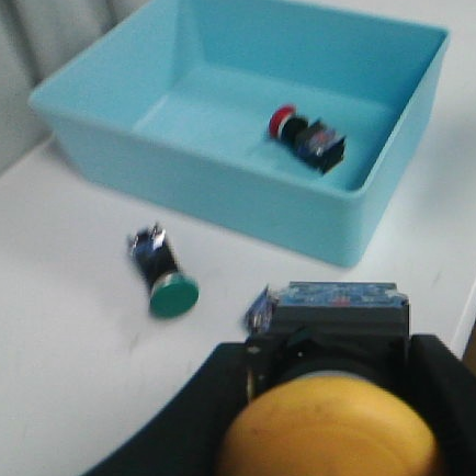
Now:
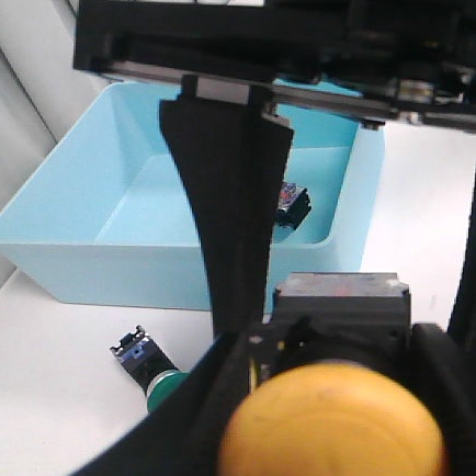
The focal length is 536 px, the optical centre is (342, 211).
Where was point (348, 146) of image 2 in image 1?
[396, 108]
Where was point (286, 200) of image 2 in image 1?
[324, 143]
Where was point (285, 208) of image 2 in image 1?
[320, 151]
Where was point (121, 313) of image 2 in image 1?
[141, 204]
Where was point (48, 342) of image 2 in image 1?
[65, 213]
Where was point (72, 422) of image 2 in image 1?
[73, 293]
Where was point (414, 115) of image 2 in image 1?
moved
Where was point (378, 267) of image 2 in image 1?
[396, 232]
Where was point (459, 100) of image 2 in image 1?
moved
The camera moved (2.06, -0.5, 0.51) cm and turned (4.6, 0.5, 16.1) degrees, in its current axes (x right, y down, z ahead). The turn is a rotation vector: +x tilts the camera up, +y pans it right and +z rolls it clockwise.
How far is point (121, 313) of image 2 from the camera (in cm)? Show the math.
Same point in image 1: (141, 204)
Lens distortion: small
Without the rotation = (141, 204) rotated by (-4.6, -0.5, -16.1) degrees = (146, 304)
Parallax in x = 146 - 121 = 25 px
Pixels from centre = 146 - 342 = -196 px
Depth = (focal length · move right - pixels from centre · move ahead) / parallax = (536 · 2.06 - (-196) · 0.51) / 25 = (1104.16 - (-99.96)) / 25 = 1204.12 / 25 = 48.2 cm
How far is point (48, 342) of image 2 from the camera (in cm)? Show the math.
Same point in image 1: (65, 213)
Lens distortion: small
Without the rotation = (65, 213) rotated by (-4.6, -0.5, -16.1) degrees = (74, 334)
Parallax in x = 74 - 48 = 26 px
Pixels from centre = 74 - 342 = -268 px
Depth = (focal length · move right - pixels from centre · move ahead) / parallax = (536 · 2.06 - (-268) · 0.51) / 26 = (1104.16 - (-136.68)) / 26 = 1240.84 / 26 = 47.7 cm
